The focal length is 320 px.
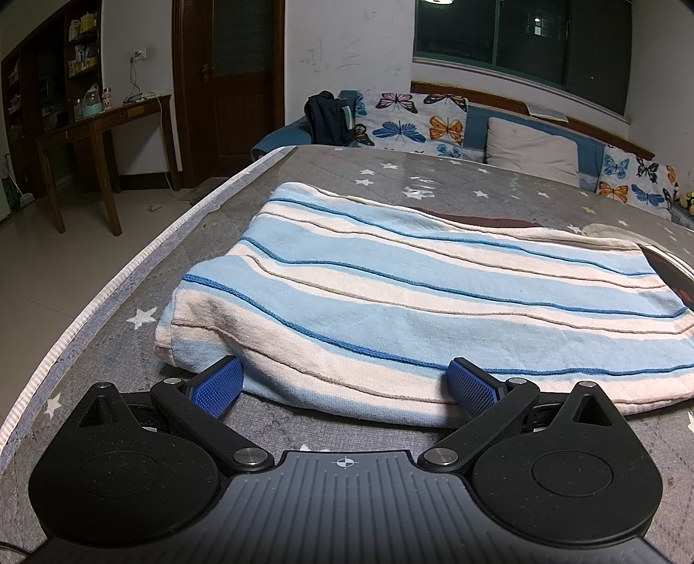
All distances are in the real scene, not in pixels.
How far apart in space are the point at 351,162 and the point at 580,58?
2.860 metres

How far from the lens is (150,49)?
1545 millimetres

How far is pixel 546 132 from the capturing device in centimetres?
148.4

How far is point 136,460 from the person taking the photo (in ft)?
0.165

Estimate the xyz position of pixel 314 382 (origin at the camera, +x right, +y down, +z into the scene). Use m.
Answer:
(-0.014, 0.042, 0.136)

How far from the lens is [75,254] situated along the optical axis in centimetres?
145.8

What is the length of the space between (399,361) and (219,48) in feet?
8.449

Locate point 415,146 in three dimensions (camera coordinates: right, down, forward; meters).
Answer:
(0.346, -0.698, 1.506)

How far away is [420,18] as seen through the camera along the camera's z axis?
180.2 cm

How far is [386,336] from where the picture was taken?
6.34 inches

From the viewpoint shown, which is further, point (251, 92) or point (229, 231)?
point (251, 92)

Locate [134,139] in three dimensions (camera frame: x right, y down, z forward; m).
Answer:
(-1.661, -1.141, 1.953)

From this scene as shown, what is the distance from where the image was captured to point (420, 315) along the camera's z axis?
6.87 inches

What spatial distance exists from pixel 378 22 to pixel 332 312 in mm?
1988

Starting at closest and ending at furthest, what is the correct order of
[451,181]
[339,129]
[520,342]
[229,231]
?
[520,342], [229,231], [451,181], [339,129]

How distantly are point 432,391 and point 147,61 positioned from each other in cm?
268.8

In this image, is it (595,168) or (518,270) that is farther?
(595,168)

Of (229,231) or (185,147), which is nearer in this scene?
(229,231)

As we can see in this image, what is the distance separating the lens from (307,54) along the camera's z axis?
1.582 meters

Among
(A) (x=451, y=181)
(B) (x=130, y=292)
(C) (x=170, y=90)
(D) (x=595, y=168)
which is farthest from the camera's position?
(C) (x=170, y=90)

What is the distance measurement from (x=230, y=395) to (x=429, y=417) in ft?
0.284

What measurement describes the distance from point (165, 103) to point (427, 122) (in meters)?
1.762

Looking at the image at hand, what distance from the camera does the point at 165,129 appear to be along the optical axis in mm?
1889
